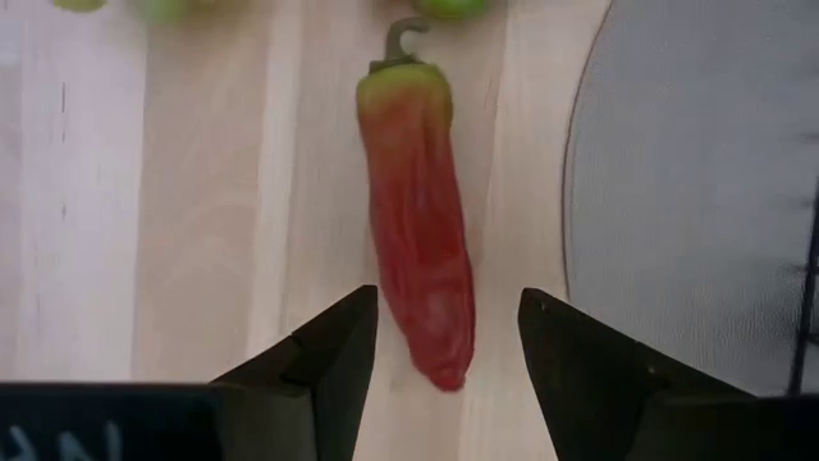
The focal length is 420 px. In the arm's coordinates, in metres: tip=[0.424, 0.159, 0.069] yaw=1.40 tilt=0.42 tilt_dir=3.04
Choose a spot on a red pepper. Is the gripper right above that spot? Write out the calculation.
Red pepper: at (416, 223)
Spot straight below the gripper: (445, 292)
Gap right in the picture ≈ -0.010 m
Gap up in the picture ≈ 0.025 m
Picture right, in the arm's axes = (cos(yaw), sin(yaw)) = (cos(1.40), sin(1.40)) = (0.170, 0.985)
Picture up, in the arm's axes = (-sin(yaw), cos(yaw)) = (-0.985, 0.170)
Move = gap right × picture right + gap up × picture up = -0.010 × (0.170, 0.985) + 0.025 × (-0.985, 0.170) = (-0.026, -0.006) m
New position = tip + move = (0.424, 0.159) + (-0.026, -0.006) = (0.398, 0.153) m
Length of the move = √((-0.026)² + (-0.006)²) = 0.027 m
Lined up (within 0.02 m)? 0.027 ≥ 0.02, so no
